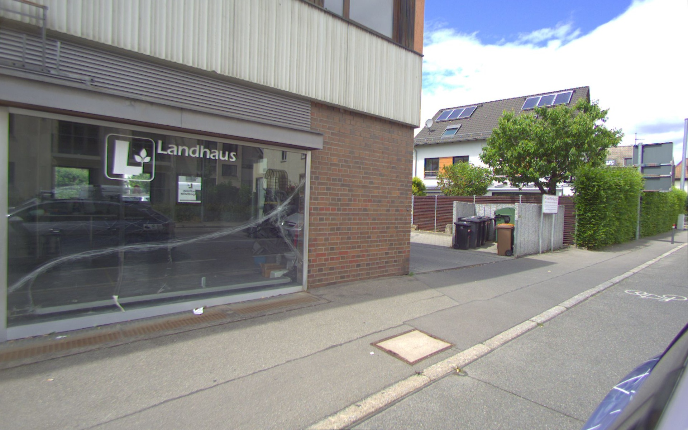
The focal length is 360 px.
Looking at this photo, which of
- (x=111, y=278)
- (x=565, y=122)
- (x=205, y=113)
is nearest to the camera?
(x=205, y=113)

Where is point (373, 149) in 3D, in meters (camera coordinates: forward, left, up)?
(6.70, -0.65, 1.11)

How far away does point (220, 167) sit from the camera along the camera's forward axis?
15.5 metres

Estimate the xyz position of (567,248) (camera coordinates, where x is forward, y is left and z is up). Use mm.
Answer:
(12694, -8154, -1275)

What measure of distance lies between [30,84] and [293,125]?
313 centimetres

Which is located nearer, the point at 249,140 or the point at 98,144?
the point at 249,140

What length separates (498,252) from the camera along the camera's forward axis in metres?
11.1

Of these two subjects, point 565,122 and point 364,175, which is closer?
point 364,175

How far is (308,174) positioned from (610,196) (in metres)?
12.9

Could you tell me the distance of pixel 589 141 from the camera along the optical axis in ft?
44.1

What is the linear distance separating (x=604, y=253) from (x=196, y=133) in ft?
43.4

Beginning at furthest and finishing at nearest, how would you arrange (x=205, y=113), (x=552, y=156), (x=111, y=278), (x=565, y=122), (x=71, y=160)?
(x=552, y=156), (x=565, y=122), (x=71, y=160), (x=111, y=278), (x=205, y=113)

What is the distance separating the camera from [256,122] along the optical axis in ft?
15.8

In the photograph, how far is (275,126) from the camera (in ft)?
16.5

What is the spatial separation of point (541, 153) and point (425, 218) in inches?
248

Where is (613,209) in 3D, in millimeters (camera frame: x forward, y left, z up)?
(13251, -10206, 39)

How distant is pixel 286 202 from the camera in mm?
5539

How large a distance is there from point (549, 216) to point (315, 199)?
9.91m

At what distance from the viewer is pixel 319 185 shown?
594 centimetres

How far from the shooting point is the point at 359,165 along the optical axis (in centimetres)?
646

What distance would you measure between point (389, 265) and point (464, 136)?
24.1m

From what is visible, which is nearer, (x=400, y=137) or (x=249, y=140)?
(x=249, y=140)

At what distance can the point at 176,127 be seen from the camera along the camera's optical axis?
4.46 m
